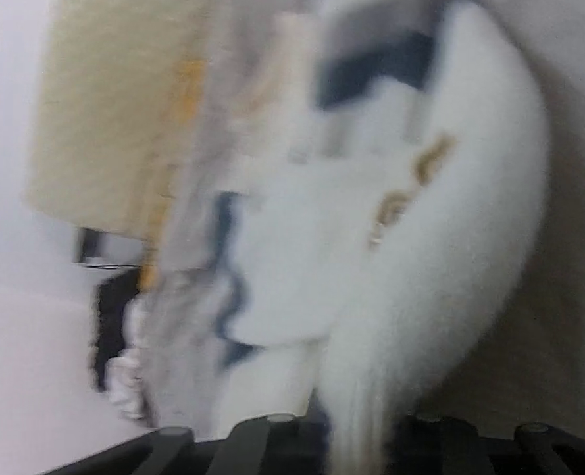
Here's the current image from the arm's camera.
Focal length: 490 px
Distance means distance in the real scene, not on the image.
Between the point at (x=35, y=295) and the point at (x=45, y=371), what's the distance? No need to be exact. Answer in a sentence. -> I'd say 1 foot.
Along the viewing direction, how far away is the point at (x=35, y=295)? No need to be exact. Answer in a sentence. -> I'd estimate 5 feet.
Tell me how far it is between the point at (x=35, y=33) and the point at (x=20, y=330). No need to be exact. Tell me briefly. -> Roughly 4 feet in a straight line.
So is the point at (x=545, y=68) further from the camera than 1 foot, would you say? Answer yes or no. -> no
